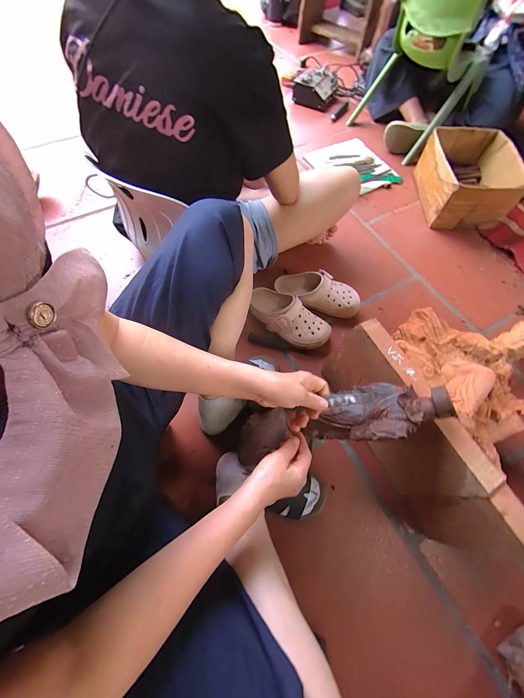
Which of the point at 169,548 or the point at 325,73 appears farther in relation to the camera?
the point at 325,73

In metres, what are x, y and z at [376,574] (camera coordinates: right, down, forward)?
(0.221, 0.435, 0.504)

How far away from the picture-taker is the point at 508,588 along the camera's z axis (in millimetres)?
504

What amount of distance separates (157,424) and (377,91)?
1.609 meters

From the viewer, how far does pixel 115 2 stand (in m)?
0.391

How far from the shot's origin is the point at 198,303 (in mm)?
383

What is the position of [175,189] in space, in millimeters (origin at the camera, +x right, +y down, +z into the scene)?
(-171, -314, 515)

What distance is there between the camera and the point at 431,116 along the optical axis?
106.9cm

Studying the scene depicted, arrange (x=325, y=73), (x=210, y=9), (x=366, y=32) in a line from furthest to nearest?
(x=366, y=32), (x=325, y=73), (x=210, y=9)

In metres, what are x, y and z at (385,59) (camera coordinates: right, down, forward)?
(0.510, -1.197, 1.081)

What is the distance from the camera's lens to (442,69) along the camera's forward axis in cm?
93.8

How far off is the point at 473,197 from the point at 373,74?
89.3 centimetres

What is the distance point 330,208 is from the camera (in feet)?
2.314

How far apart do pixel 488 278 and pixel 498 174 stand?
0.440 metres

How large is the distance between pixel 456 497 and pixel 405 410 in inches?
7.18

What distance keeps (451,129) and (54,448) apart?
1346mm

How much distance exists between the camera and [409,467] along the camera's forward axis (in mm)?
515

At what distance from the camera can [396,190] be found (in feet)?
3.341

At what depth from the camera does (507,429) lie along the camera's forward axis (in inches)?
21.37

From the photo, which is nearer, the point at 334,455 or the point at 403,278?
the point at 334,455

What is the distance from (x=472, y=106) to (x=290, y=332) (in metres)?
1.238

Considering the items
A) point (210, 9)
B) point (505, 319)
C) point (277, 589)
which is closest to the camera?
point (277, 589)

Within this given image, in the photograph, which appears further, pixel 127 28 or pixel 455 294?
pixel 455 294
